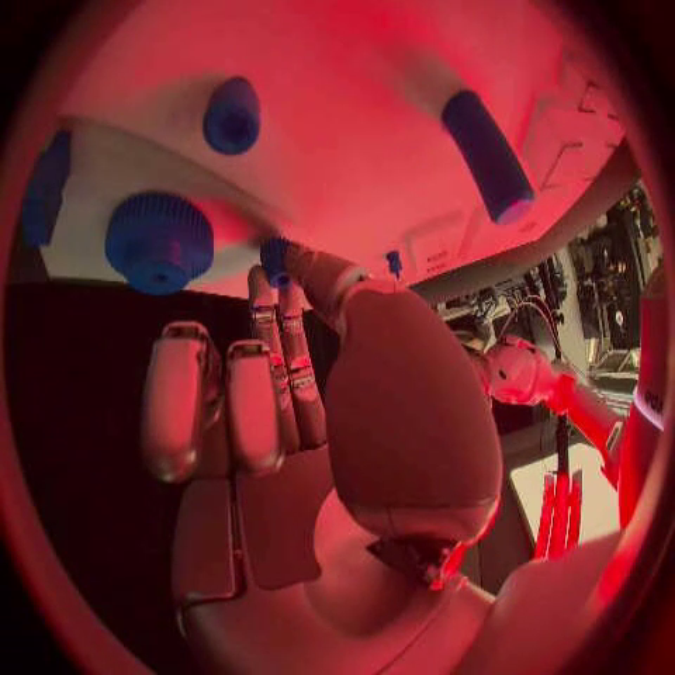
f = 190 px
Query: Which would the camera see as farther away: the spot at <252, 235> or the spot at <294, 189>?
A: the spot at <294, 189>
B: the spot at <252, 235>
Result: B
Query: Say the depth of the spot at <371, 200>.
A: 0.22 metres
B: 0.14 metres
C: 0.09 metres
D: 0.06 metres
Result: C
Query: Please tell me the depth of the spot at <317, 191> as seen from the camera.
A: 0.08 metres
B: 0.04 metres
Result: A
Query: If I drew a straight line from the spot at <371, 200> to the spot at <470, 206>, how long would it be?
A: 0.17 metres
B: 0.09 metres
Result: B
